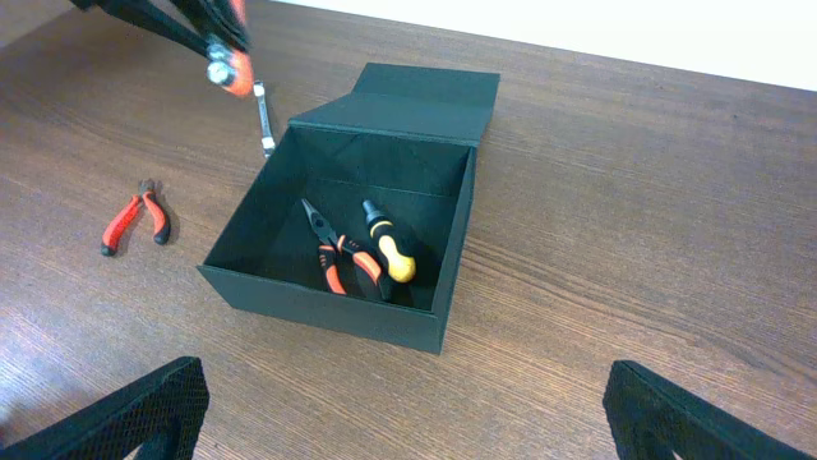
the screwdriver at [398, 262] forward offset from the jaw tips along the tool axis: 10.5 inches
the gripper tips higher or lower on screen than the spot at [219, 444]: Higher
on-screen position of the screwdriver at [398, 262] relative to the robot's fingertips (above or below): Above
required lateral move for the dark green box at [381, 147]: Left
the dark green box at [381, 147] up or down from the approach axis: Down
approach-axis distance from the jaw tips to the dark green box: 13.9 inches
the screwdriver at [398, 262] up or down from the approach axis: Down
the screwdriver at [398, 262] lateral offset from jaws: Left 0.3 inches
